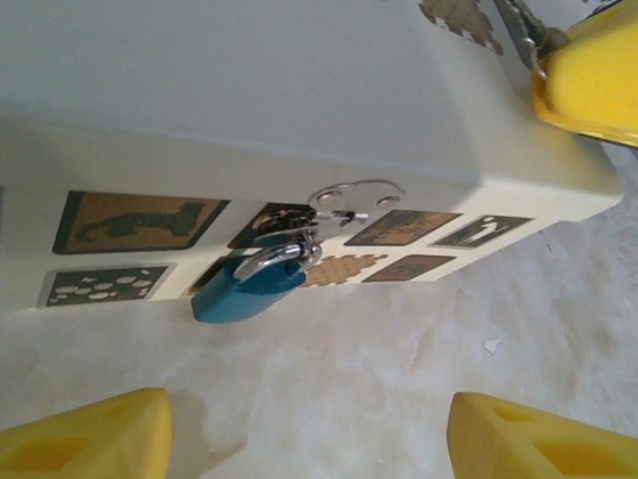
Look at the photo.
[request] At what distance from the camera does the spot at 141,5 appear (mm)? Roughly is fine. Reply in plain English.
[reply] The distance between the camera and the spot at 141,5 comes out to 63 mm.
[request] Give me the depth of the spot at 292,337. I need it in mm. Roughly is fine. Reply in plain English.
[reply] In camera coordinates, the spot at 292,337 has a depth of 154 mm.
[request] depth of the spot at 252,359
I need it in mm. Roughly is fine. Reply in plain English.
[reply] From where the picture was taken, the spot at 252,359 is about 142 mm away.
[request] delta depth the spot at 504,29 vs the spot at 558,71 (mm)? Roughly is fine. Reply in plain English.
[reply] In this image, the spot at 504,29 is behind the spot at 558,71 by roughly 34 mm.
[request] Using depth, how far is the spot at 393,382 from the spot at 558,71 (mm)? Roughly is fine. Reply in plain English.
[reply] The estimated distance from the spot at 558,71 to the spot at 393,382 is 117 mm.
